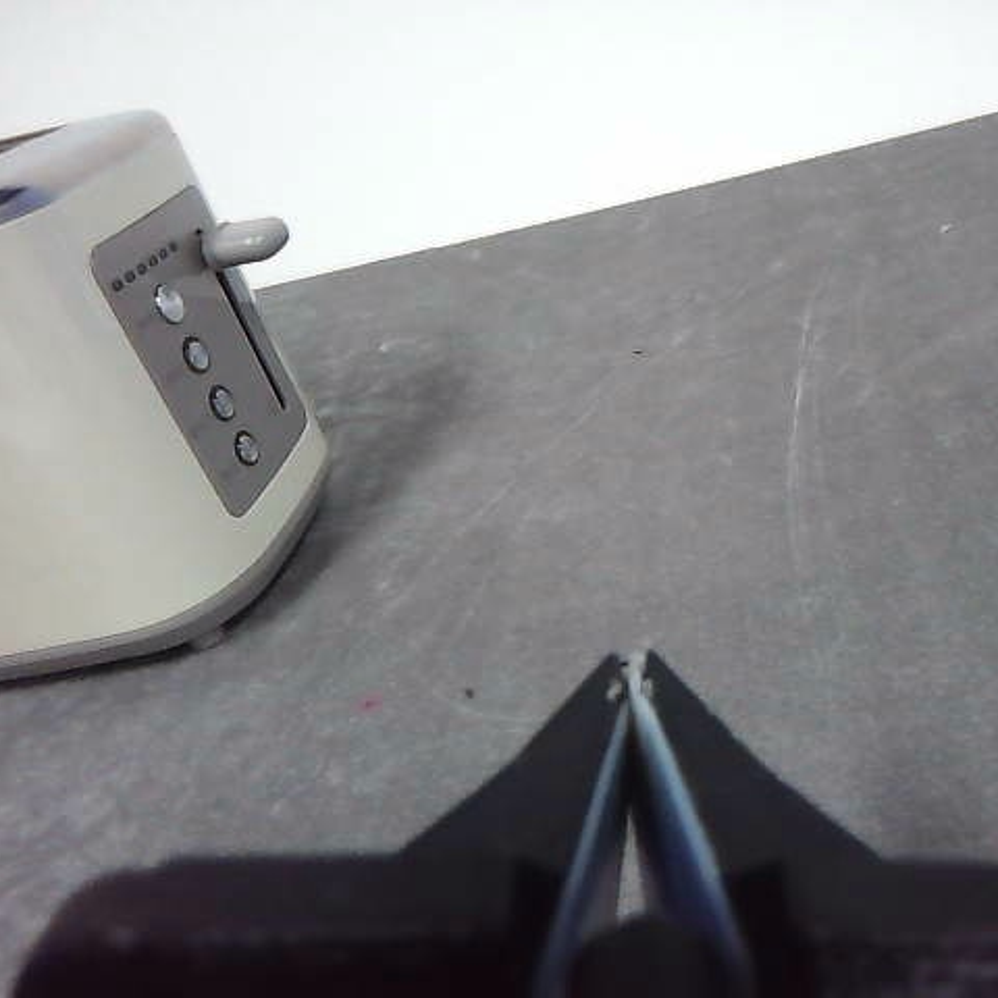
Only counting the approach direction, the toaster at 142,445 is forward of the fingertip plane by 22 centimetres.
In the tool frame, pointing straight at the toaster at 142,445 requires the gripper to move down.
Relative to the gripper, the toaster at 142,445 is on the left.
